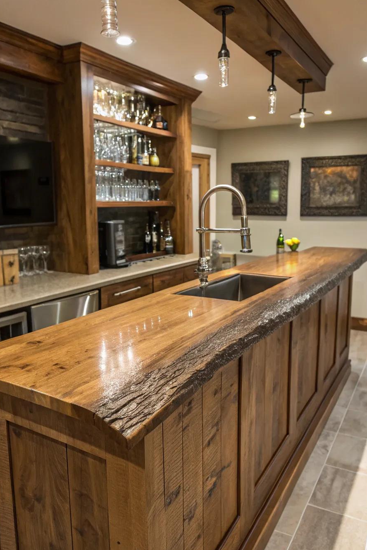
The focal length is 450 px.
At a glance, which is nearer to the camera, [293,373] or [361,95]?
[293,373]

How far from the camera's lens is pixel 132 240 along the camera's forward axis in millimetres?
4443

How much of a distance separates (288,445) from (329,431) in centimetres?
83

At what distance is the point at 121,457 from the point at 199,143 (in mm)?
5181

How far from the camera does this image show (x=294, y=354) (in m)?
2.34

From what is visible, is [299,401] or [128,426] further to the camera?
[299,401]

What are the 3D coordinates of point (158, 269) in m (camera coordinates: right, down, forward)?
(-0.21, -0.05, 3.71)

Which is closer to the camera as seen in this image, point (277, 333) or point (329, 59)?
point (277, 333)

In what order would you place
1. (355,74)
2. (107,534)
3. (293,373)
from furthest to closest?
(355,74) → (293,373) → (107,534)

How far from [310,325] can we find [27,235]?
6.97ft

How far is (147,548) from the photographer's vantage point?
114 centimetres

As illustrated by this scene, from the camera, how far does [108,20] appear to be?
53.3 inches

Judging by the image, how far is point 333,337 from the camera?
3.37m

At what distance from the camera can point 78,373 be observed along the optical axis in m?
1.21

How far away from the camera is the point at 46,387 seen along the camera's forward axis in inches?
44.2

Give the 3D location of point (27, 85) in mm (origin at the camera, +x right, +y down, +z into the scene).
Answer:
(-1114, -1352, 3208)

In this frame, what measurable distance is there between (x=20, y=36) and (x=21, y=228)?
127 centimetres

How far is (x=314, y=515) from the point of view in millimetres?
2245

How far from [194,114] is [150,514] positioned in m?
4.69

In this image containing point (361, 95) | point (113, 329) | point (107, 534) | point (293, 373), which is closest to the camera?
point (107, 534)

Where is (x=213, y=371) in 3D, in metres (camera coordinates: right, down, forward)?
(0.08, 0.27, 1.28)

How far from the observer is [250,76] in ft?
11.7

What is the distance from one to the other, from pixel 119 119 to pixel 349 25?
6.22ft
